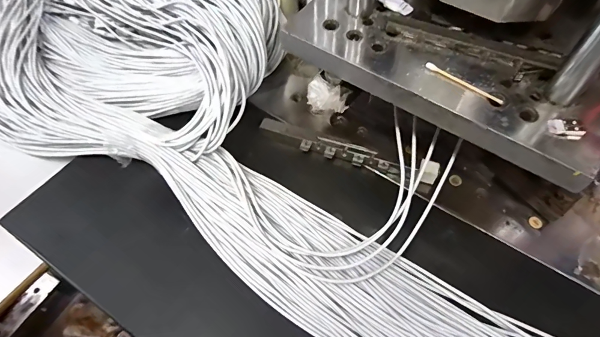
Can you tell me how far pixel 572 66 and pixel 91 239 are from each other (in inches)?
20.04

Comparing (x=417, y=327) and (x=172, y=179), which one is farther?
(x=172, y=179)

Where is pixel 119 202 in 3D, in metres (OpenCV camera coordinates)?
(-0.213, 0.042, 0.469)

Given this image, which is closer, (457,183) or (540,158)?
(540,158)

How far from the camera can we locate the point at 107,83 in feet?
1.56

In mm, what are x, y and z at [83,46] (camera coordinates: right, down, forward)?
(-285, -161, 530)

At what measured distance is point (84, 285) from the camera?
0.46m

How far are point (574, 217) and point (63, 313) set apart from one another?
1.14m

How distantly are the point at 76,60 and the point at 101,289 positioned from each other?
0.955 ft

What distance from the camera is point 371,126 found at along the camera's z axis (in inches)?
17.85

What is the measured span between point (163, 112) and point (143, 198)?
0.365ft

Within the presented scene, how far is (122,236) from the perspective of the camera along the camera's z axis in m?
0.48

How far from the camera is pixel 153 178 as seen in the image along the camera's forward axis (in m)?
0.48

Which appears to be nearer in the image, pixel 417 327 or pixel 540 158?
pixel 540 158

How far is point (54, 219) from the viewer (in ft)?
1.43

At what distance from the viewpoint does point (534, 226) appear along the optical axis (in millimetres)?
371

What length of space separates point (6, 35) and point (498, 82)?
1.910ft

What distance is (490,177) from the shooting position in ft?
1.30

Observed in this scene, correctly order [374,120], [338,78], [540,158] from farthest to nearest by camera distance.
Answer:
[374,120] > [338,78] > [540,158]

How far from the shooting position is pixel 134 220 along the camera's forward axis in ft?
1.58

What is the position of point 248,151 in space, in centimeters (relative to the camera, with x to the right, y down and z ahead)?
(-5.5, -1.8, 42.0)

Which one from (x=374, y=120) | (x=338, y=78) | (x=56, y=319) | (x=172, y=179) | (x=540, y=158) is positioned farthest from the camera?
(x=56, y=319)

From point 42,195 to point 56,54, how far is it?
0.21m
